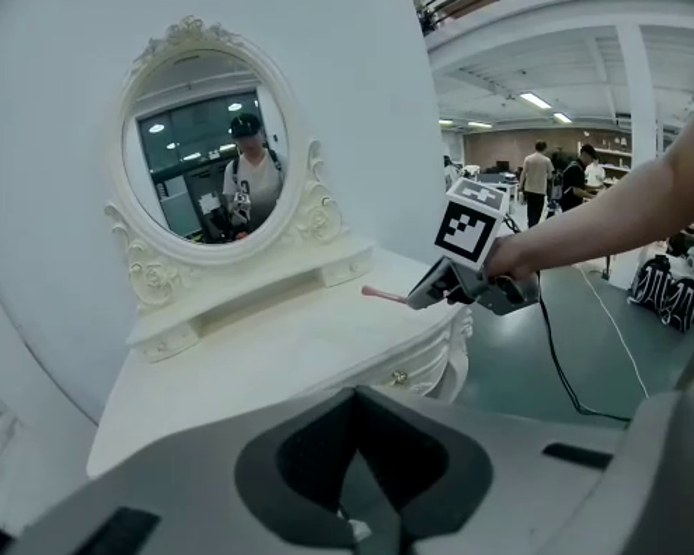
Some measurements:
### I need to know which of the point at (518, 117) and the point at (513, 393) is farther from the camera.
point at (518, 117)

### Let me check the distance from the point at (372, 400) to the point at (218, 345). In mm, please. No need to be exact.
519

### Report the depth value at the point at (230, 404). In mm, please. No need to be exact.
312

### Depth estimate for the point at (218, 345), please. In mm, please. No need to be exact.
468

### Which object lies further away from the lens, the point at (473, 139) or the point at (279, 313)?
point at (473, 139)

